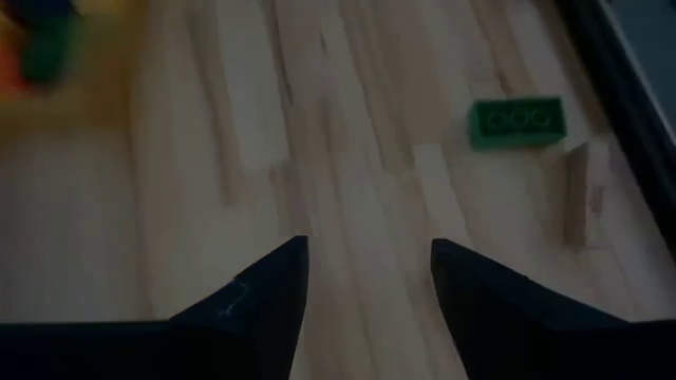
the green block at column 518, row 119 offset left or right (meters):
0.123 right
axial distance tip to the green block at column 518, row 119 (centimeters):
16.7
